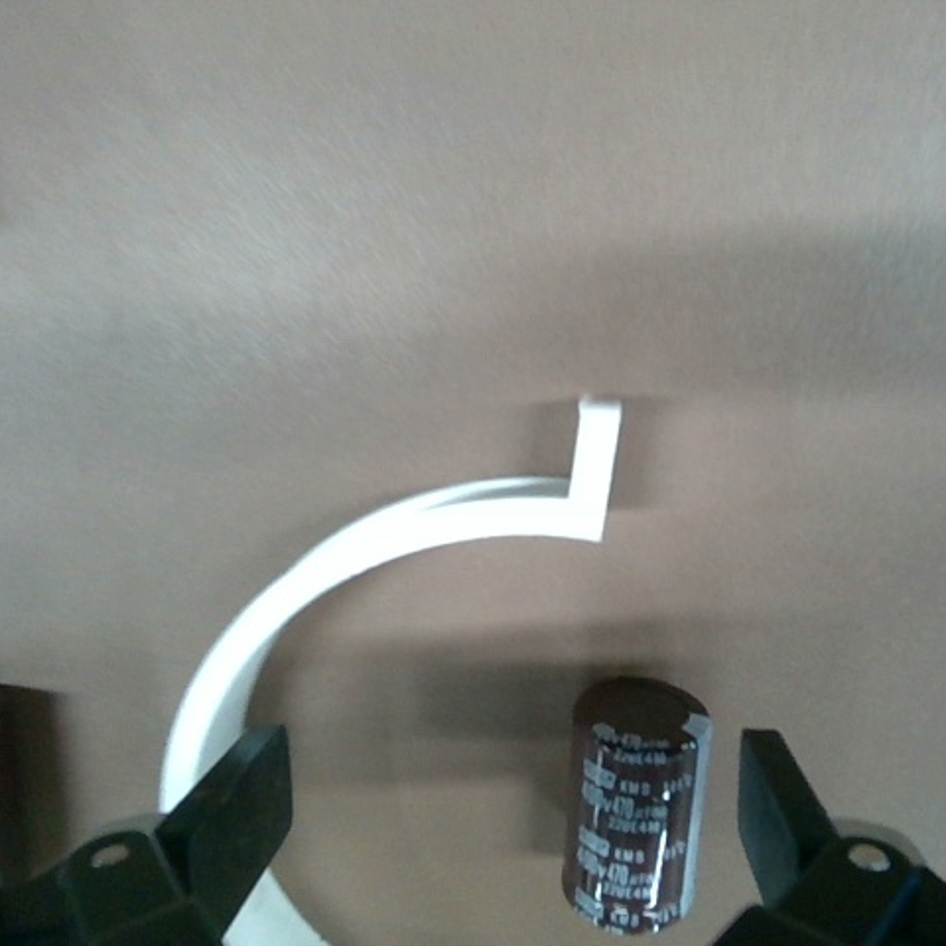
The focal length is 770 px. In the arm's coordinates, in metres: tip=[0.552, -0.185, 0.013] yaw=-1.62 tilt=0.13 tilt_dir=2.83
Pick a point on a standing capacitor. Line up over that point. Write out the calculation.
Standing capacitor: pixel (639, 818)
Going straight down, the gripper lands at: (521, 724)
Offset right in the picture ≈ 0.026 m
Offset up in the picture ≈ -0.005 m
Picture right, in the arm's axes = (cos(yaw), sin(yaw)) = (cos(-1.62), sin(-1.62)) = (-0.049, -0.999)
Picture up, in the arm's axes = (-sin(yaw), cos(yaw)) = (0.999, -0.049)
Move = offset right × picture right + offset up × picture up = 0.026 × (-0.049, -0.999) + (-0.005) × (0.999, -0.049) = (-0.006, -0.026) m
Target = tip + move = (0.552, -0.185) + (-0.006, -0.026) = (0.546, -0.211) m
Length of the move = √((-0.006)² + (-0.026)²) = 0.027 m
Lined up before moving (within 0.02 m)? 0.027 ≥ 0.02, so no
